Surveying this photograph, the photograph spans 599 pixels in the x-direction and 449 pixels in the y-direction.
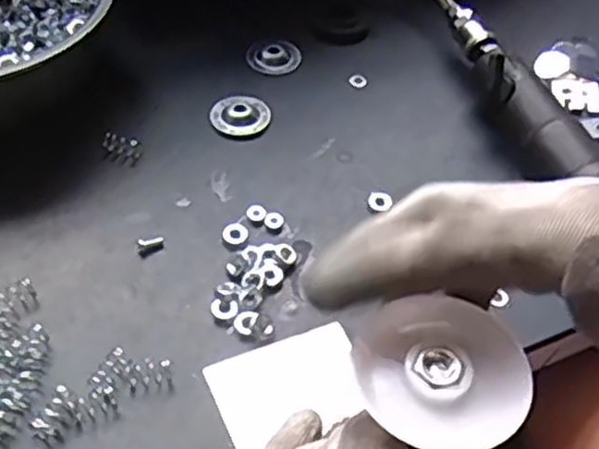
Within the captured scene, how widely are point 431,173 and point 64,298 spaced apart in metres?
0.23

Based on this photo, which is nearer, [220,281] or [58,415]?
[58,415]

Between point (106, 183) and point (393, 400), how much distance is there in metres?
0.29

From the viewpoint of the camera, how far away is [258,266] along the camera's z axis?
40.9cm

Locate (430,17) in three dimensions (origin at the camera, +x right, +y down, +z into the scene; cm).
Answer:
(10.5, -16.6, 59.7)

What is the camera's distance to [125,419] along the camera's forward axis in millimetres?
353

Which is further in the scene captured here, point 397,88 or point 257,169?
point 397,88

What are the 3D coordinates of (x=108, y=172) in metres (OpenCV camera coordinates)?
(-0.118, -0.032, 0.458)

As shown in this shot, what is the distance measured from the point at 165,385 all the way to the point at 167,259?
0.259ft

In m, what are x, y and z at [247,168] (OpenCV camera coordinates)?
(-0.033, -0.035, 0.465)

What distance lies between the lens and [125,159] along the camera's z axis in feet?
1.51

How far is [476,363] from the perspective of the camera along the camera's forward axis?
21.3cm

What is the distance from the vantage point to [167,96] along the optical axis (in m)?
0.50

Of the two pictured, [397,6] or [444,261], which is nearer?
[444,261]

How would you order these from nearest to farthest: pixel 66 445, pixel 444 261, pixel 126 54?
1. pixel 444 261
2. pixel 66 445
3. pixel 126 54

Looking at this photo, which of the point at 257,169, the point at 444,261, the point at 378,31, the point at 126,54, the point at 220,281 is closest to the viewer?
the point at 444,261

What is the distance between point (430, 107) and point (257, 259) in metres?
0.19

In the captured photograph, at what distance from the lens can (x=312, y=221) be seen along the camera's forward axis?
1.447ft

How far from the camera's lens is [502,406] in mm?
203

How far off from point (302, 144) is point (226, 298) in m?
0.14

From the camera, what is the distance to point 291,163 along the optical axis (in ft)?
1.55

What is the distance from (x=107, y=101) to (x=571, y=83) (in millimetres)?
328

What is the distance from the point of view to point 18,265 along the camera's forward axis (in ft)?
1.33
